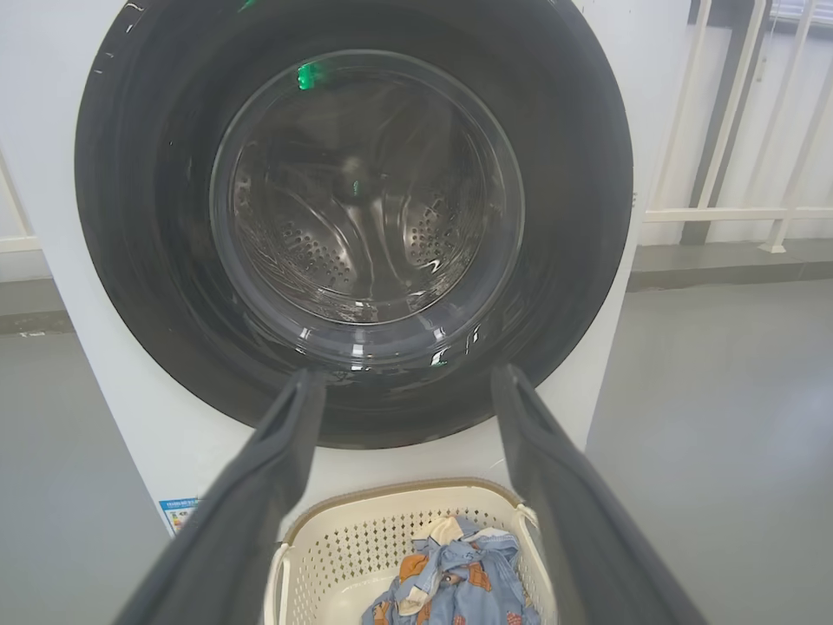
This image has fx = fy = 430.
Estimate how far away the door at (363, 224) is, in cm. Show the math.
Actual size ≈ 46.7 cm
Edge pixels: (81, 224), (628, 224)
Size in pixels = 628 − 81 = 547 px
Distance from the camera = focal length × actual size ÷ size in pixels = 430 × 46.7 ÷ 547 = 36.7 cm
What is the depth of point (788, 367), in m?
0.976
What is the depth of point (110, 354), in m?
0.414
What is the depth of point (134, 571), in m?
0.545
